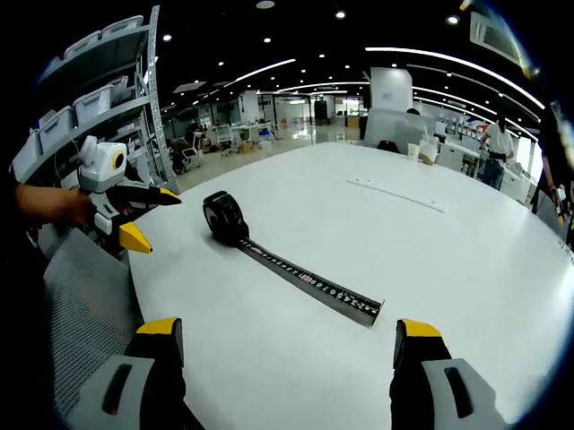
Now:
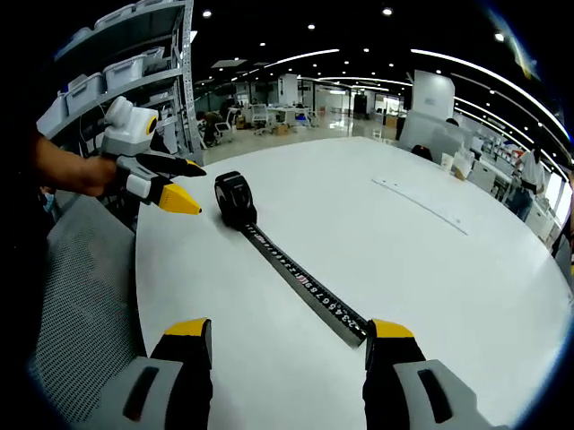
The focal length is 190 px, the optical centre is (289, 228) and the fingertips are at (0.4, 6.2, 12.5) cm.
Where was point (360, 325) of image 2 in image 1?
[369, 305]
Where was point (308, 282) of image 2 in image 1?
[312, 280]
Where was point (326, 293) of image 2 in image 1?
[331, 285]
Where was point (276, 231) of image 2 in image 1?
[271, 242]
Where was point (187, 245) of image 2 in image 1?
[184, 266]
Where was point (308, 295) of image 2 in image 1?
[314, 290]
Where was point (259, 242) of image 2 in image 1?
[257, 253]
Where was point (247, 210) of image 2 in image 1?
[238, 227]
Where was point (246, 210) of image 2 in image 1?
[237, 227]
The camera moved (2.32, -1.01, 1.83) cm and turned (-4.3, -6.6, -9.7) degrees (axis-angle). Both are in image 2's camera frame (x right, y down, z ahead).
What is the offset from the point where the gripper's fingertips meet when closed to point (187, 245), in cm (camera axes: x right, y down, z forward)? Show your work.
In image 1: (184, 266)
Lens distortion: too large to triangulate
Estimated depth ≈ 28.5 cm
Right of the camera ≈ -16.9 cm
Down from the camera ≈ 2.8 cm
From the fingertips = (right, down, depth) − fingertips = (-16.9, 2.8, 28.5) − (0.4, 6.2, 12.5) = (-17.3, -3.4, 16.0) cm
Is that point where the fingertips would close? no
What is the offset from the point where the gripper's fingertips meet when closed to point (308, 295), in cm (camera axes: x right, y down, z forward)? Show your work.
In image 1: (314, 290)
Lens distortion: small
With the camera's turn undone = (314, 290) rotated by (4.3, 6.6, 9.7) degrees = (326, 281)
Parallax in x = 326 − 308 = 18 px
Pixels from centre = 326 − 289 = 37 px
Depth = (focal length × move right − pixels from centre × move ahead) / parallax = (190 × 2.32 − 37 × 1.83) / 18 = (440.8 − 67.71) / 18 = 373.09 / 18 = 20.7 cm
Right of the camera ≈ 2.2 cm
Down from the camera ≈ 7.6 cm
From the fingertips = (right, down, depth) − fingertips = (2.2, 7.6, 20.7) − (0.4, 6.2, 12.5) = (1.8, 1.4, 8.2) cm
Is that point where the fingertips would close? no
